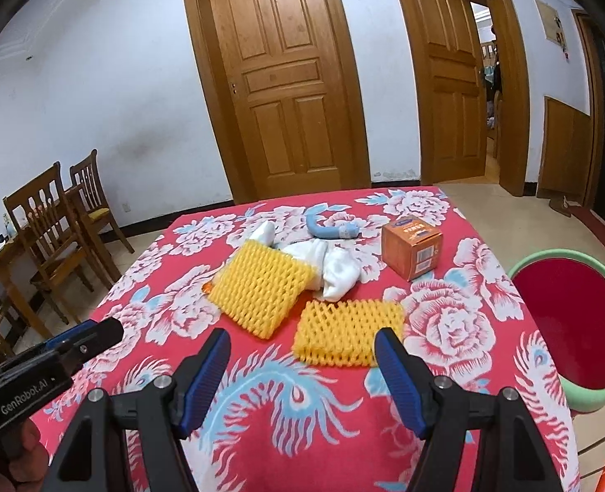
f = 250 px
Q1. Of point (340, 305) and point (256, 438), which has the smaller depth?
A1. Point (256, 438)

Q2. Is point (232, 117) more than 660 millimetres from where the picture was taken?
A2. Yep

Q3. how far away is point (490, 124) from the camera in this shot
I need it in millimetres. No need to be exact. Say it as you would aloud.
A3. Two thousand thirty-seven millimetres

